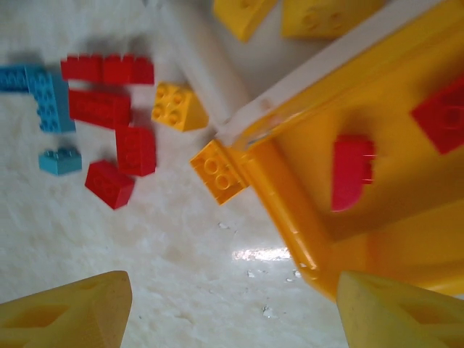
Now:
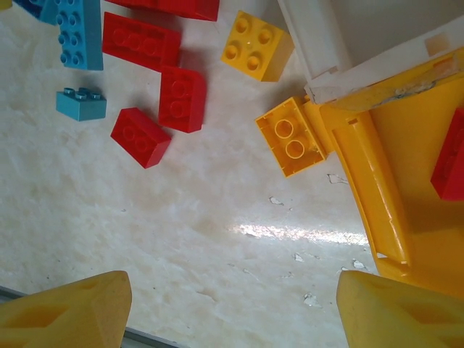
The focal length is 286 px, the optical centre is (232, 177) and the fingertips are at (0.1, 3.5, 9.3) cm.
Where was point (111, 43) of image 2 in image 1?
[76, 111]
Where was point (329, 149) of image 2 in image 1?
[246, 179]
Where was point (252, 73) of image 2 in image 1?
[175, 126]
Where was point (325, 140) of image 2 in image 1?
[242, 172]
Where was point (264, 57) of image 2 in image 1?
[181, 113]
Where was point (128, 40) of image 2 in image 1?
[88, 107]
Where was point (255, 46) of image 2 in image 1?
[173, 106]
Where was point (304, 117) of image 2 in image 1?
[224, 155]
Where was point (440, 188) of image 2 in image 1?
[333, 201]
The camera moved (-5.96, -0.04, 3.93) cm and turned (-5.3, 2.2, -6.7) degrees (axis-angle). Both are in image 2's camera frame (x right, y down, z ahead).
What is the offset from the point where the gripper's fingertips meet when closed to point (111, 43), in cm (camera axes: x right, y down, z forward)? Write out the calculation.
In image 1: (76, 111)
Lens distortion: small
Corrected for the turn = (76, 111) rotated by (5.3, -2.2, 6.7) degrees = (67, 61)
Disparity in x = 67 - 111 = -44 px
Pixels from centre = 67 - 232 = -165 px
Depth = (focal length × move right - pixels from centre × move ahead) / disparity = (286 × (-5.96) - (-165) × 3.93) / (-44) = (-1704.56 - (-648.45)) / (-44) = -1056.11 / (-44) = 24.0 cm
Right of the camera = (x - centre x) × depth / focal length = (111 - 232) × 24.0 / 286 = -10.2 cm
Down from the camera = (y - centre y) × depth / focal length = (43 - 177) × 24.0 / 286 = -11.2 cm
Offset = (right, down, depth) - fingertips = (-10.2, -11.2, 24.0) - (0.1, 3.5, 9.3) = (-10.3, -14.7, 14.7) cm
If I closed now, would that point be between the fingertips? no
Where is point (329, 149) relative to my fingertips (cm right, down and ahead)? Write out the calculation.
In image 1: (246, 179)
Lens distortion: small
Corrected for the turn = (246, 179) rotated by (5.3, -2.2, 6.7) degrees = (236, 154)
Disparity in x = 236 - 329 = -93 px
Pixels from centre = 236 - 232 = 4 px
Depth = (focal length × move right - pixels from centre × move ahead) / disparity = (286 × (-5.96) - 4 × 3.93) / (-93) = (-1704.56 - 15.72) / (-93) = -1720.28 / (-93) = 18.5 cm
Right of the camera = (x - centre x) × depth / focal length = (329 - 232) × 18.5 / 286 = 6.3 cm
Down from the camera = (y - centre y) × depth / focal length = (149 - 177) × 18.5 / 286 = -1.8 cm
Offset = (right, down, depth) - fingertips = (6.3, -1.8, 18.5) - (0.1, 3.5, 9.3) = (6.2, -5.3, 9.2) cm
If I closed now, would that point be between the fingertips? no
